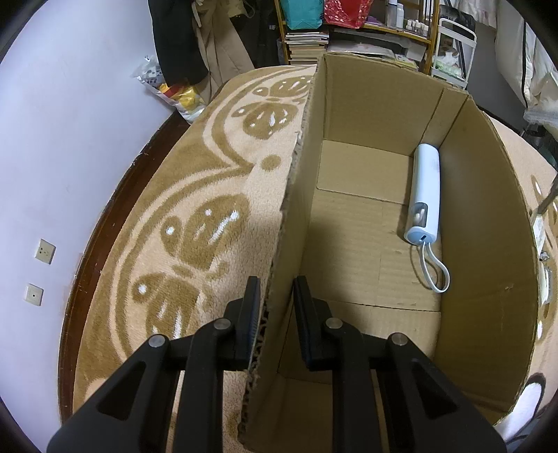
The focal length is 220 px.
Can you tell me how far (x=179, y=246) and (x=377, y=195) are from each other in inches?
8.41

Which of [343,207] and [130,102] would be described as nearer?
[343,207]

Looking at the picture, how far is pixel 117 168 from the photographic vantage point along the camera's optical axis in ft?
2.611

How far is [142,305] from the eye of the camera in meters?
0.198

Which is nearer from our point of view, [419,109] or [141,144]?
[419,109]

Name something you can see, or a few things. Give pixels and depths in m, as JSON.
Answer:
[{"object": "rug", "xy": [195, 195], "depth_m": 0.250}, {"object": "white power bank", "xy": [424, 195], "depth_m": 0.158}, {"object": "cardboard box", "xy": [377, 216], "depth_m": 0.183}]

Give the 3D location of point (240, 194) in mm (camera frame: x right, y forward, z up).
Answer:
(-40, 234, 37)

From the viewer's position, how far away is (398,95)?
0.474 ft

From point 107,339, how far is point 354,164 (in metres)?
0.360

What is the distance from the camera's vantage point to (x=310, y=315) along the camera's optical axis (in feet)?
0.268

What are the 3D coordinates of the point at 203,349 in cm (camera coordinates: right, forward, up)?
(-2.4, 6.1, -4.1)

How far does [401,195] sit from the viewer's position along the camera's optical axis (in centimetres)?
18.7

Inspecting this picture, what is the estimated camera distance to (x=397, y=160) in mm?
204

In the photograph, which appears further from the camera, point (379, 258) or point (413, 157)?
point (413, 157)

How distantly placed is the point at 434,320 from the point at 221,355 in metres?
0.179

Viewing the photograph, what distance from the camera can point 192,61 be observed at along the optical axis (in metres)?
0.656

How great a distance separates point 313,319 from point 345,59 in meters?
0.187

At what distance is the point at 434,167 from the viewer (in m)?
0.165
